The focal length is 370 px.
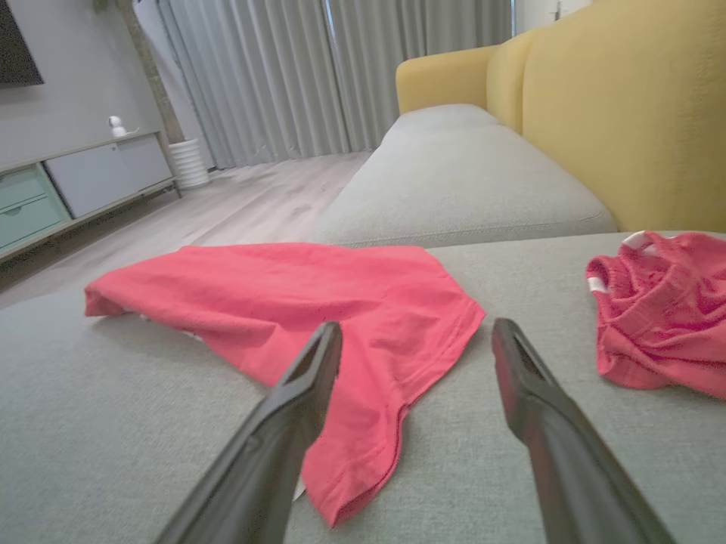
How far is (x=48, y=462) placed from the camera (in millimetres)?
258

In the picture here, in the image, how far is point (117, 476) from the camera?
0.772 ft

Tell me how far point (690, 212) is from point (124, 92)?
367.9 centimetres

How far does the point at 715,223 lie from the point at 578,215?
0.18 metres

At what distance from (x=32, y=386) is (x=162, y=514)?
229 mm

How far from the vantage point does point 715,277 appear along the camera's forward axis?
0.24 meters

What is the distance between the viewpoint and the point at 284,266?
0.40 meters

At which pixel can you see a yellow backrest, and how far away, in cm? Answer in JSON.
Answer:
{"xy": [684, 113], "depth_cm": 44.4}

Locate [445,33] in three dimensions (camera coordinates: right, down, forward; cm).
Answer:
(69.5, -201.1, 320.4)

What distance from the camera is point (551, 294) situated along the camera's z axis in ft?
1.01

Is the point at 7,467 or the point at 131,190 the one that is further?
the point at 131,190

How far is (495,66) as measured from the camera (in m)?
2.03

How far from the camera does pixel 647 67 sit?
1.649 feet

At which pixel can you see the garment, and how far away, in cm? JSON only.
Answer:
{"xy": [320, 301], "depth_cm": 32.1}

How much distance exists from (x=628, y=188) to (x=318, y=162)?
123.86 inches

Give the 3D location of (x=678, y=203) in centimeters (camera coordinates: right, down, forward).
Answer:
(45.0, -10.1, 48.0)

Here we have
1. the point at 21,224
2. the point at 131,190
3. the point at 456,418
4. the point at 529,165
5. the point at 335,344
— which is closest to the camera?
the point at 335,344

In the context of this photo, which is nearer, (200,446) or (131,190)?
(200,446)

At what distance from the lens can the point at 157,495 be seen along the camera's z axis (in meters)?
0.22
